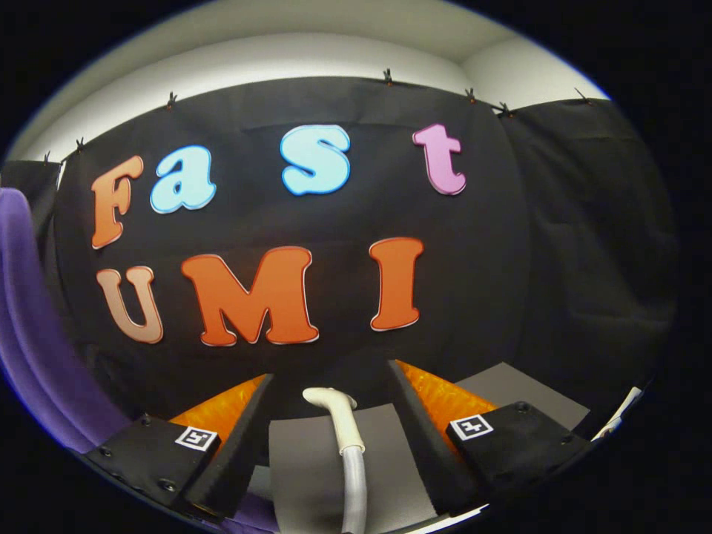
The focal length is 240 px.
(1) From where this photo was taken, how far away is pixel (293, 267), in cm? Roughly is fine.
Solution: Somewhere near 63 cm.
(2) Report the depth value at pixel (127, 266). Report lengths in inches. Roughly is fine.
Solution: Close to 21 in.
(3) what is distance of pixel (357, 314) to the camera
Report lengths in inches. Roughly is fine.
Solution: That's 27 in.
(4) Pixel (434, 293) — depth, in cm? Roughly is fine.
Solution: About 74 cm from the camera.
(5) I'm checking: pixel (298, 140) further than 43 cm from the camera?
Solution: Yep
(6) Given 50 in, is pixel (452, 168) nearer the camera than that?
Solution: Yep
